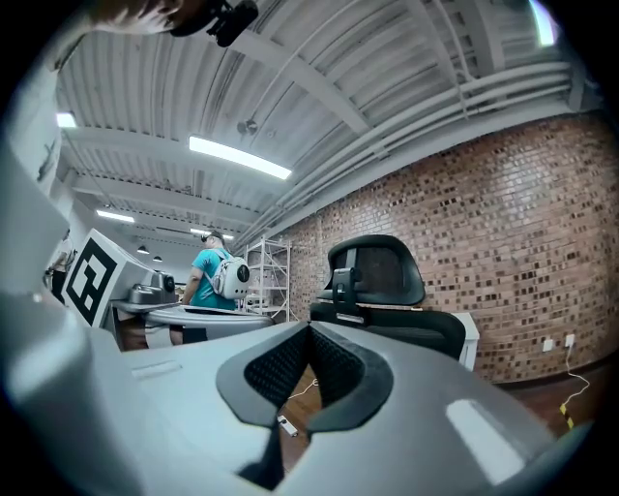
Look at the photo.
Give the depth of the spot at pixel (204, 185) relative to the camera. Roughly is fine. 246 cm
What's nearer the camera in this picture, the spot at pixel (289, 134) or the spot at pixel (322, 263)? the spot at pixel (289, 134)
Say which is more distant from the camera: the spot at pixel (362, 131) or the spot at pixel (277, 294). the spot at pixel (277, 294)
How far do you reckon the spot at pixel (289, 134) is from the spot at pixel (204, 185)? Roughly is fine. 211 cm
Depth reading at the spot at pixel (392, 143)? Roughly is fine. 139 cm
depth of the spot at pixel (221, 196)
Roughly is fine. 289 cm
